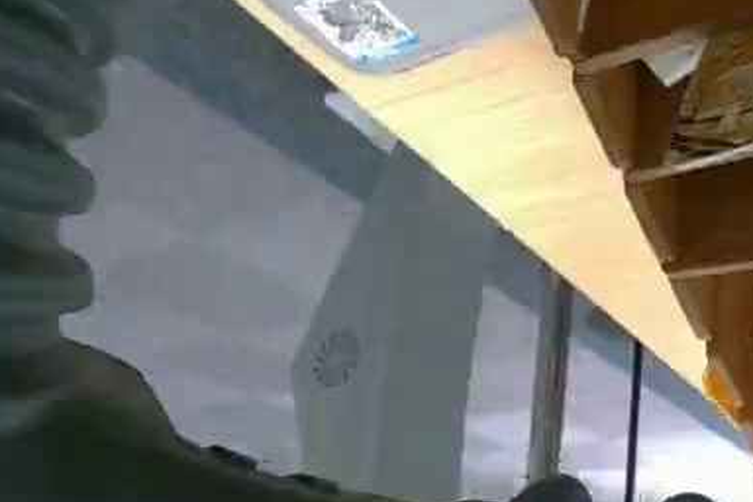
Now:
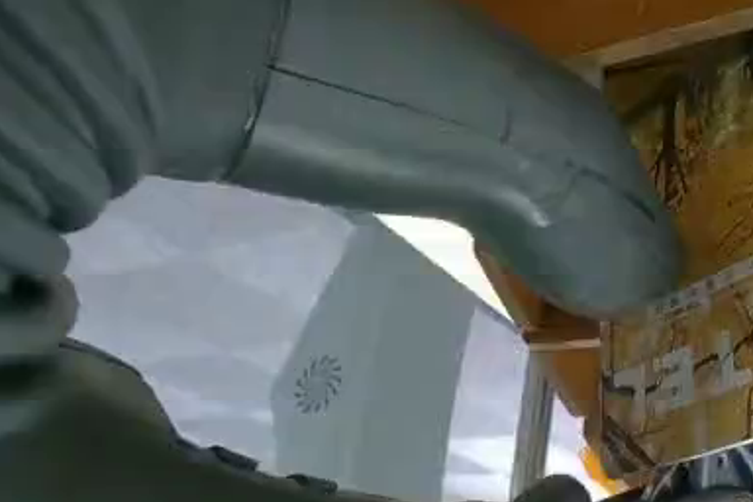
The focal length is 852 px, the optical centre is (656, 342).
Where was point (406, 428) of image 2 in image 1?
[426, 406]
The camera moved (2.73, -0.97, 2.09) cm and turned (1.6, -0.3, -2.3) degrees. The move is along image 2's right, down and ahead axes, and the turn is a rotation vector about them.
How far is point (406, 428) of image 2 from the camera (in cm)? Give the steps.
Same point in image 1: (426, 406)
Lens distortion: small
With the camera's turn undone = (426, 406) rotated by (-1.6, 0.3, 2.3) degrees = (427, 421)
Shift in x = 427 - 406 = 21 px
Pixels from centre = 427 - 656 = -229 px
Depth = (focal length * move right - pixels from centre * move ahead) / shift = (852 * 2.73 - (-229) * 2.09) / 21 = (2325.96 - (-478.61)) / 21 = 2804.57 / 21 = 133.6 cm
